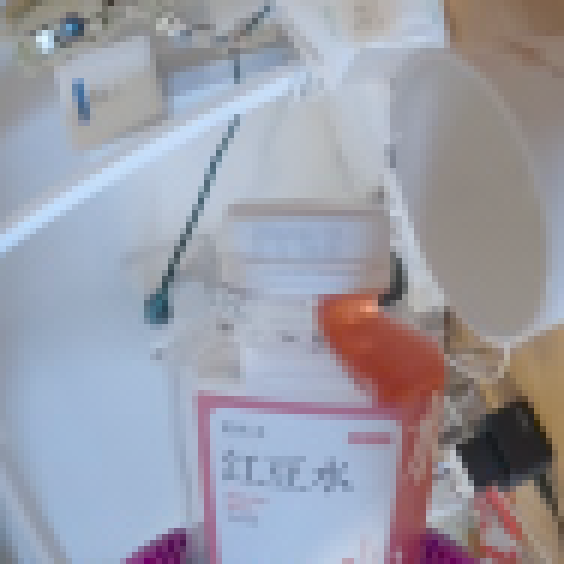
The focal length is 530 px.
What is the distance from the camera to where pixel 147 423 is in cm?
46.8

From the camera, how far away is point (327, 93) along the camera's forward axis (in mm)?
432

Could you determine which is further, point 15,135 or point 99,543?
point 99,543

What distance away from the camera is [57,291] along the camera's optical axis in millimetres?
450

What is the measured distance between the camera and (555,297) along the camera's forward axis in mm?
95

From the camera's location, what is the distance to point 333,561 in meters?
0.10

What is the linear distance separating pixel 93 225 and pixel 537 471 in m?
0.40

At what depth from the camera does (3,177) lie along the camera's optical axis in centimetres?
43.7

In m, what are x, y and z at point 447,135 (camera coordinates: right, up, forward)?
(0.040, 0.036, 0.121)

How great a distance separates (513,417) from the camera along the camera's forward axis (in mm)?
284

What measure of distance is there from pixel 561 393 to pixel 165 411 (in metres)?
0.34

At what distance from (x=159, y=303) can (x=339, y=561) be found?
363 millimetres

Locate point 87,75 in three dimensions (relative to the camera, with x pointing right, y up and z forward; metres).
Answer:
(-0.159, 0.170, 0.384)

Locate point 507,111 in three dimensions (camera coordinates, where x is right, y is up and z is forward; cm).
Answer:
(4.1, 3.2, 8.8)

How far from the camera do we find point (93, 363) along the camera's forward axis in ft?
1.50

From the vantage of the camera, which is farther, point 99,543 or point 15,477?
point 99,543

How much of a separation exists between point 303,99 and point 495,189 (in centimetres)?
36.5

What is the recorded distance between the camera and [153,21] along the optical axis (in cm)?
32.5

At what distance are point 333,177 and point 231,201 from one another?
0.09 m

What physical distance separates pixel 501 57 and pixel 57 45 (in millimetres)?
298

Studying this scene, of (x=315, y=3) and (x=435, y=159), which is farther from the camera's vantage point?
(x=315, y=3)

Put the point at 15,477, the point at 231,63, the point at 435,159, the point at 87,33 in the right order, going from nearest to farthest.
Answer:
the point at 435,159, the point at 87,33, the point at 15,477, the point at 231,63

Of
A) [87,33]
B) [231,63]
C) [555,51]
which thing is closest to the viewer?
[555,51]
